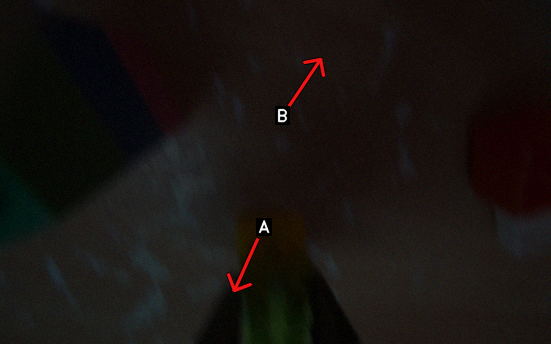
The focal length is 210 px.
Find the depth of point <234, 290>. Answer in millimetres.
83 millimeters
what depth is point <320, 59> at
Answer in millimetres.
75 millimeters
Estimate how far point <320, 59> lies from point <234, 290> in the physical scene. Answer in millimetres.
89 millimeters
